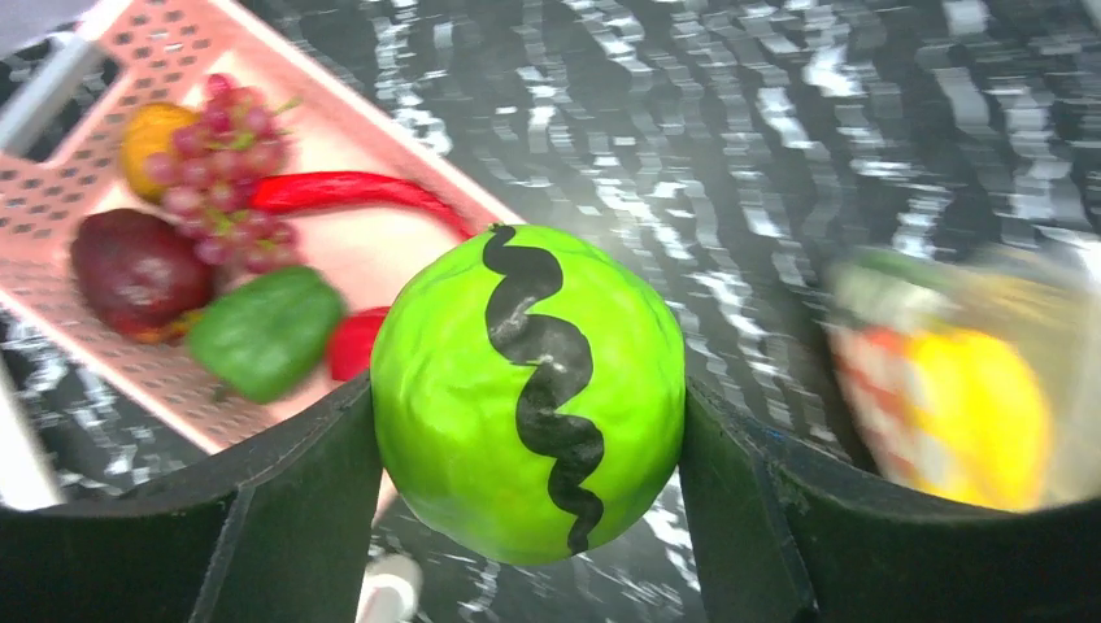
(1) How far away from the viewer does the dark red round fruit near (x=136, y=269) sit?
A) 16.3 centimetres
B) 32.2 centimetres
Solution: B
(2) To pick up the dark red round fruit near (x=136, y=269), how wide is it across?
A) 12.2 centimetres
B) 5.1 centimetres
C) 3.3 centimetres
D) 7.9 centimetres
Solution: D
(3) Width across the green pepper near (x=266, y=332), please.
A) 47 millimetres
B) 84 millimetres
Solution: B
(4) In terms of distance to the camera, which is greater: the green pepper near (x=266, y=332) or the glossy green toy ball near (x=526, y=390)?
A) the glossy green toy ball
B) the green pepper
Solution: B
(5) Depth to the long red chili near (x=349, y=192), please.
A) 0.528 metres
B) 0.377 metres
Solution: B
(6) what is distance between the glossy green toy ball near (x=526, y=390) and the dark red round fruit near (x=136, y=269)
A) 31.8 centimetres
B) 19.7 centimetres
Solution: A
